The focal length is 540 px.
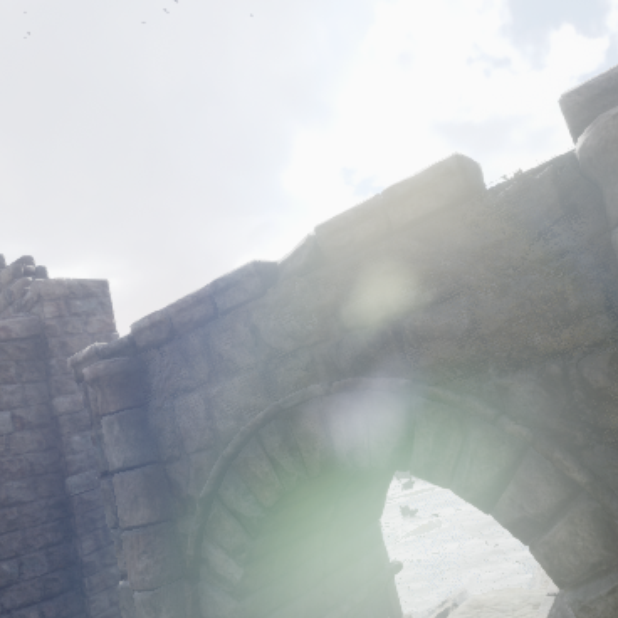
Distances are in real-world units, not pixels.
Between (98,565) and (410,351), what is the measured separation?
8.45 m

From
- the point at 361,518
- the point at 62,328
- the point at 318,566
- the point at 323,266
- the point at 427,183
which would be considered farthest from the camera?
the point at 62,328

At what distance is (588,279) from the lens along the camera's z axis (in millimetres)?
3186

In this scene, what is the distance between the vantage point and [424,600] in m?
17.8

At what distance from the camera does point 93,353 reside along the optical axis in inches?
268

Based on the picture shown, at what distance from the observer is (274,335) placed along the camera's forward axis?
16.2 feet

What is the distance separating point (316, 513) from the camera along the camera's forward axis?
19.0 feet

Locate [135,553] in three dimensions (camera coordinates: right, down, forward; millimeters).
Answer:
(-1822, 2621, 5809)

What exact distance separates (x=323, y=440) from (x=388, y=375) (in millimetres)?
886

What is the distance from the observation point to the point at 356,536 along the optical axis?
263 inches

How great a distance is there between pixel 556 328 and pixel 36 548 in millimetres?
9678

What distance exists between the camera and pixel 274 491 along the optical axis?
16.1ft

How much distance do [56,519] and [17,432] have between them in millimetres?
1678

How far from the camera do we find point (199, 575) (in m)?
5.63

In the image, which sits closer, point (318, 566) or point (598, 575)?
point (598, 575)

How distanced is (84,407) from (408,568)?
17.8m

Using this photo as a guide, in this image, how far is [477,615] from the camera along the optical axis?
12.3 metres

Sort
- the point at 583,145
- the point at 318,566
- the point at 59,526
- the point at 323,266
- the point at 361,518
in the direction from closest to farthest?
1. the point at 583,145
2. the point at 323,266
3. the point at 318,566
4. the point at 361,518
5. the point at 59,526

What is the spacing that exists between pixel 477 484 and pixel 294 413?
1.77 meters

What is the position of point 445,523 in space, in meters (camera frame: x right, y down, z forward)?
(7.53, 11.81, 28.00)

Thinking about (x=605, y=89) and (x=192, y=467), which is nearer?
(x=605, y=89)

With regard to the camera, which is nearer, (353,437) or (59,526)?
(353,437)

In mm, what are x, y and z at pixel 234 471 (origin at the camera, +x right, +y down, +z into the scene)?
(-707, 1595, 5256)
